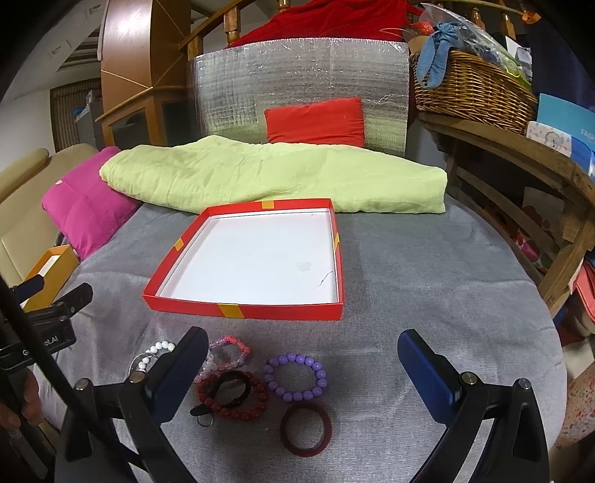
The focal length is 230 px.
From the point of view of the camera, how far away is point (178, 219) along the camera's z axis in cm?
47.9

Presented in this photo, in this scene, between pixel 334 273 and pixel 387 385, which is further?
pixel 334 273

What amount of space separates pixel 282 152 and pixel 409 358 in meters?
0.63

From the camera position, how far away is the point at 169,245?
40.1cm

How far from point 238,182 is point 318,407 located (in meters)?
0.45

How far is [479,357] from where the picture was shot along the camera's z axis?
7.39 inches

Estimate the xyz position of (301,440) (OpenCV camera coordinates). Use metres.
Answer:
(0.000, 0.153, 0.152)

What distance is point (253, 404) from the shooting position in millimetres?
177

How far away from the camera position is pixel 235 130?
91.5cm

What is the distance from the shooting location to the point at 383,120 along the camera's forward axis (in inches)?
31.04

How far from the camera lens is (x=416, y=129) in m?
0.81

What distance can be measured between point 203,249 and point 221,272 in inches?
3.27

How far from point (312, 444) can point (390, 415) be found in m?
0.07

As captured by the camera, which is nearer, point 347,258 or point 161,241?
point 347,258

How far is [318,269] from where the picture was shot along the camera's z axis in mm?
317

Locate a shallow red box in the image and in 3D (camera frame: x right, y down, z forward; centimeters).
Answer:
(282,311), at (-2.1, 5.3, 24.2)

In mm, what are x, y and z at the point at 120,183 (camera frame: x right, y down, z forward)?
(-471, -203, 429)

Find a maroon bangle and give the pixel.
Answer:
(305, 429)

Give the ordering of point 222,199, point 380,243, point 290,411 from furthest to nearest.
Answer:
1. point 222,199
2. point 380,243
3. point 290,411

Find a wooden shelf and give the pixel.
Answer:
(521, 156)
